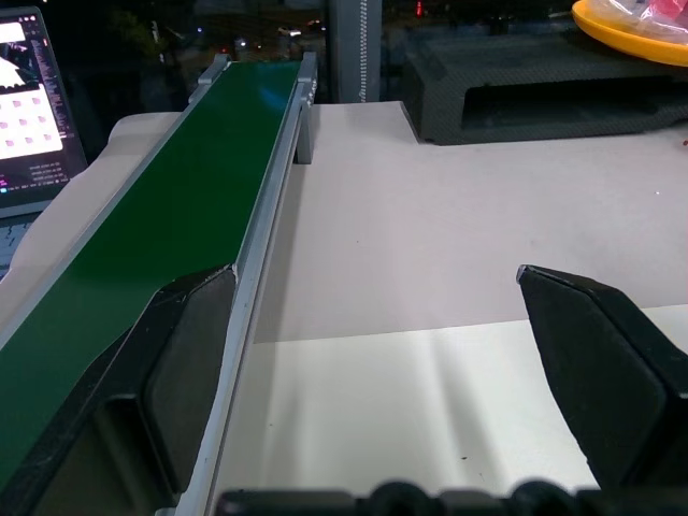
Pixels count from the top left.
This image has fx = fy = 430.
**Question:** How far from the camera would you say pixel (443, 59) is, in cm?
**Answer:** 40.0 centimetres

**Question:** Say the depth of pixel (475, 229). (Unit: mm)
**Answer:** 302 millimetres

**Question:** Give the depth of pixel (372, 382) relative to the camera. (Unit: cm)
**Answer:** 20.4 centimetres

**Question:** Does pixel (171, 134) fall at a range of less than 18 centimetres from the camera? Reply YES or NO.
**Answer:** NO

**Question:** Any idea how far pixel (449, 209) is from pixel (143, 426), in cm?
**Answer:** 29.0 centimetres

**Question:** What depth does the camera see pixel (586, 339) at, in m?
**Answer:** 0.077 metres

